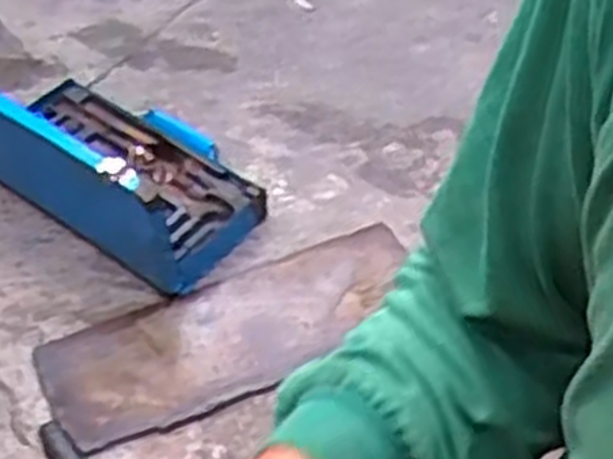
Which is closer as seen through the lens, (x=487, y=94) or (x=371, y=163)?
(x=487, y=94)

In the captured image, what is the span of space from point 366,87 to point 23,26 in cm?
53.4

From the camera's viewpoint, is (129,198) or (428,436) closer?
(428,436)

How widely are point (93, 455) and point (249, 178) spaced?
38.8 cm

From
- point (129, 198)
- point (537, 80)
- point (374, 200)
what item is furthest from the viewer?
point (374, 200)

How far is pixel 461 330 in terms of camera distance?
44.4cm

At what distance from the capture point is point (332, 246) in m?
1.113

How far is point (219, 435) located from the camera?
0.948 metres

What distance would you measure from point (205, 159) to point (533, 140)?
0.830 metres

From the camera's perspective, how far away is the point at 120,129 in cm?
123.4

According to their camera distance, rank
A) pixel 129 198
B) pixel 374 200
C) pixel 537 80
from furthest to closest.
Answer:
1. pixel 374 200
2. pixel 129 198
3. pixel 537 80

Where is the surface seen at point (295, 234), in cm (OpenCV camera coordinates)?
(-1.2, 0.5, 112.8)

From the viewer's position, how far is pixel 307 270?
42.95 inches

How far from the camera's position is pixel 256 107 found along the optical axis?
128.4cm

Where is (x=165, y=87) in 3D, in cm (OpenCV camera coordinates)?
(-18.8, -18.9, 133.8)

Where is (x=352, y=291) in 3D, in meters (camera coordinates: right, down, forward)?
(0.047, 0.064, 1.058)

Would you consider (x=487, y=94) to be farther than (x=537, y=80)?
Yes

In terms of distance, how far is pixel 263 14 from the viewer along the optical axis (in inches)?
58.00

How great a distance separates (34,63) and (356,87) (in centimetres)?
45.6

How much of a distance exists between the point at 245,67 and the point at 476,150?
38.10 inches

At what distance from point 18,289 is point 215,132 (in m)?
0.318

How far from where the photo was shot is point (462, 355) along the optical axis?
442 millimetres

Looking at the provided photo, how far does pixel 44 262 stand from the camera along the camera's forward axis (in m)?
1.105
